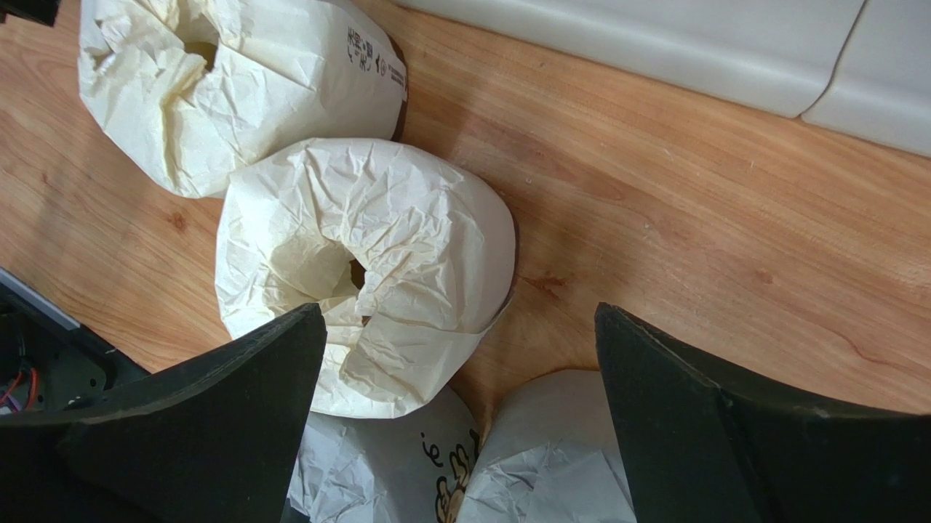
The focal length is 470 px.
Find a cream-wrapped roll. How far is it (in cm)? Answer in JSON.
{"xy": [372, 272], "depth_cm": 16.3}
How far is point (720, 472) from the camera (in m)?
0.075
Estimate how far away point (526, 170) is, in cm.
26.7
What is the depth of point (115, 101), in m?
0.191
